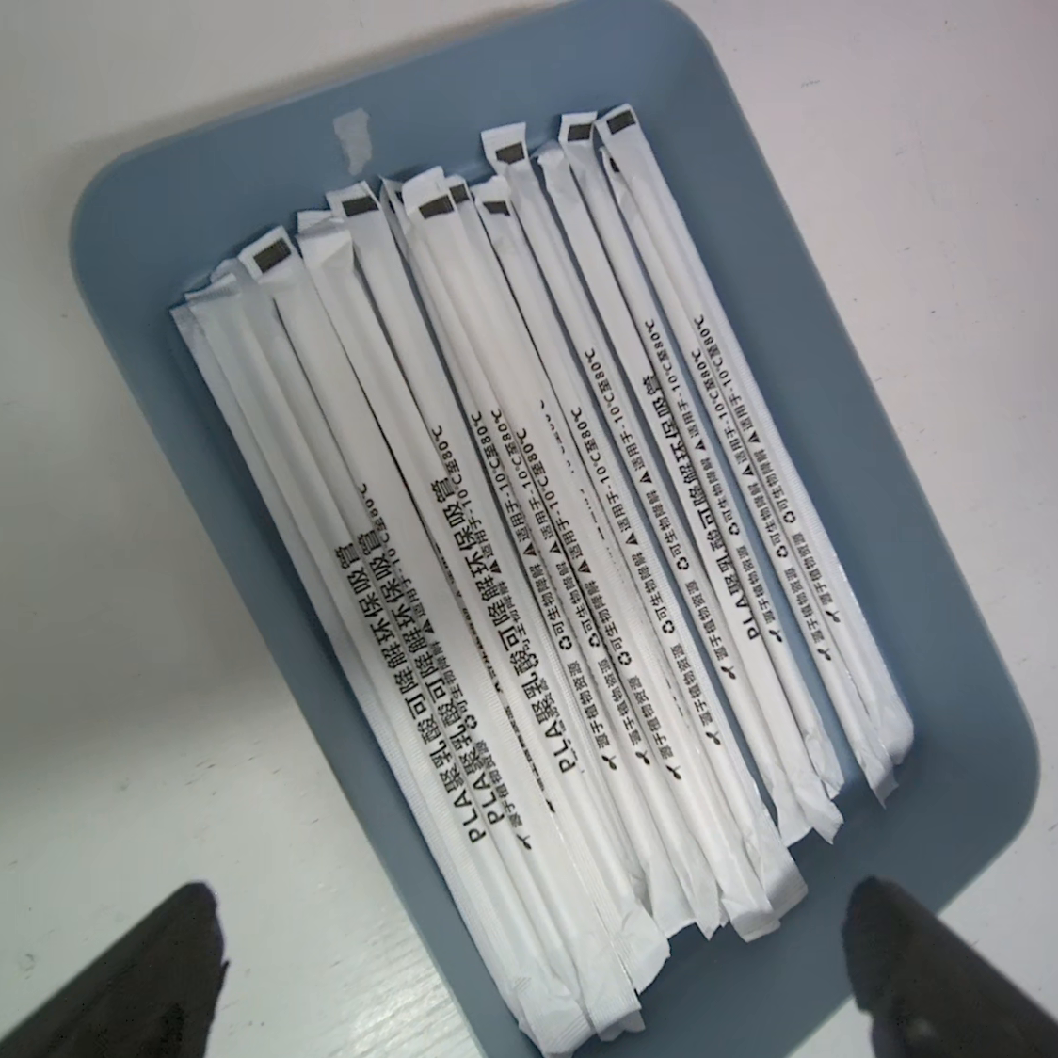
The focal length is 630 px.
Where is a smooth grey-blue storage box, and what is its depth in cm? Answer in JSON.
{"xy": [186, 198], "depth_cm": 16.4}
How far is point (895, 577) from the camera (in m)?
0.214
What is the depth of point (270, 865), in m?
0.180
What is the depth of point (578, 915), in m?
0.191
